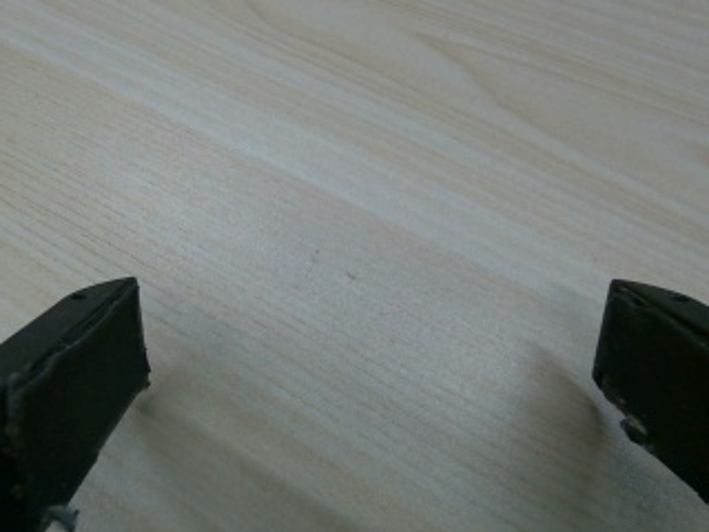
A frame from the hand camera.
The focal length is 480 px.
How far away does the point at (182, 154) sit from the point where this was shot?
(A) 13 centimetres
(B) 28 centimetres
A

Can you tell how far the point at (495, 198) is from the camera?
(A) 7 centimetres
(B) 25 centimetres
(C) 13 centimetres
C

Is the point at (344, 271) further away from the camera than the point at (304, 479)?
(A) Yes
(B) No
A

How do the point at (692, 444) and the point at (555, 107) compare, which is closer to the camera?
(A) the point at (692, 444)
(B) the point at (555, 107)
A

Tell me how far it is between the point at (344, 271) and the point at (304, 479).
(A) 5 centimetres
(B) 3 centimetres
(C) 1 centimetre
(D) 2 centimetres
A

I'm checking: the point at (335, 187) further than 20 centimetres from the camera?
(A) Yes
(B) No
B

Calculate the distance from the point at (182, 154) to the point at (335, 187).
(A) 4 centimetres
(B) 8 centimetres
A

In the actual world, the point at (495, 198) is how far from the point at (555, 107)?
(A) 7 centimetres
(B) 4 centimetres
B

